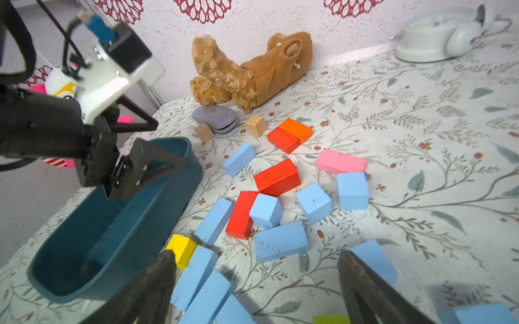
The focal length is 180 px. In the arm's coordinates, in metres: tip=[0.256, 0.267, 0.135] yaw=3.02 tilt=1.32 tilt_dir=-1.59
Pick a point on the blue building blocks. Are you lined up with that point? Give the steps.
Blue building blocks: at (280, 240)
Spot straight below the gripper: (305, 312)
Offset right in the image ≈ -0.014 m
Offset up in the image ≈ 0.059 m
Image right, in the arm's axes = (cos(yaw), sin(yaw)) = (cos(3.02), sin(3.02)) = (-0.993, 0.121)
Image up, in the arm's axes = (-sin(yaw), cos(yaw)) = (-0.121, -0.993)
Move = offset right * image right + offset up * image up = -0.014 * (-0.993, 0.121) + 0.059 * (-0.121, -0.993) = (0.007, -0.060) m
New position = tip + move = (0.256, 0.267) + (0.007, -0.060) = (0.263, 0.207) m
Distance to move = sqrt(0.007^2 + (-0.060)^2) = 0.060 m
Lined up (within 0.02 m)? 0.060 >= 0.02, so no
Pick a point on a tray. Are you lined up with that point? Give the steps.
Tray: at (146, 224)
Spot straight below the gripper: (305, 312)
Offset right in the image ≈ -0.184 m
Offset up in the image ≈ 0.087 m
Image right, in the arm's axes = (cos(yaw), sin(yaw)) = (cos(3.02), sin(3.02)) = (-0.993, 0.121)
Image up, in the arm's axes = (-sin(yaw), cos(yaw)) = (-0.121, -0.993)
Move = offset right * image right + offset up * image up = -0.184 * (-0.993, 0.121) + 0.087 * (-0.121, -0.993) = (0.172, -0.109) m
New position = tip + move = (0.256, 0.267) + (0.172, -0.109) = (0.428, 0.158) m
Distance to move = sqrt(0.172^2 + (-0.109)^2) = 0.204 m
Lined up (within 0.02 m)? 0.204 >= 0.02, so no
